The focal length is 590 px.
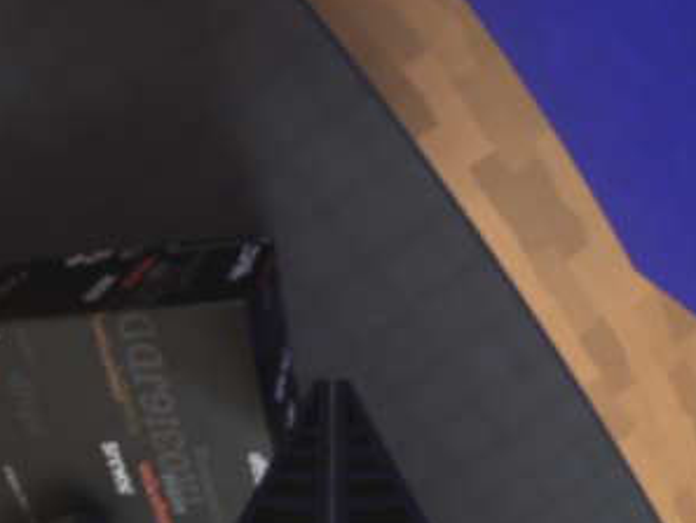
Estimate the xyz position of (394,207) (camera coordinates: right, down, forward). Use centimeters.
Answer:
(1.2, -1.3, 14.4)

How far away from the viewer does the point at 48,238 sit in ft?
0.476

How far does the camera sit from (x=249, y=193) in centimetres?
14.2

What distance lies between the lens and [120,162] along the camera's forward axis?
13.9cm

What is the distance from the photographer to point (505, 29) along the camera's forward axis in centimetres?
80.0

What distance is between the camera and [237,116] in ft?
0.448

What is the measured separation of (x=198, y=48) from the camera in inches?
5.16

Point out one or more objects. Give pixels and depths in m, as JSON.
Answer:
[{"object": "box", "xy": [87, 428], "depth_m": 0.108}]

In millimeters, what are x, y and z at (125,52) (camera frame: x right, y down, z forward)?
(-54, -51, 131)

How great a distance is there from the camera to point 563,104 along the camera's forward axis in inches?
31.31

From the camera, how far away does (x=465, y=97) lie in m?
0.928
